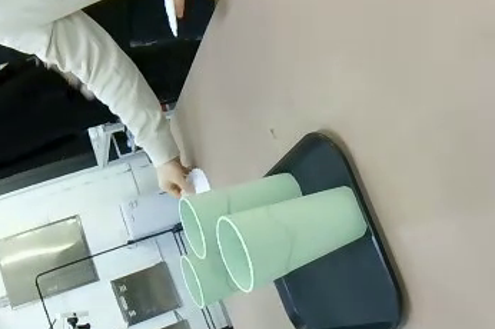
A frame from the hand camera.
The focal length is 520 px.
### How much jaw opening does the pale green cup at (266,242) require in centimeters? Number only.
7.2

### Please estimate the real-world length of the pale green cup at (266,242), taking its longest visible dimension. (in centimeters) Number only.
16.6

### How far are the pale green cup at (266,242) and the black tray at (346,293) from each other in centimeters? Number only.
20.9

### how far away is the black tray at (346,293) from the camera in this shot
(in centimeters) Number only.
69.7

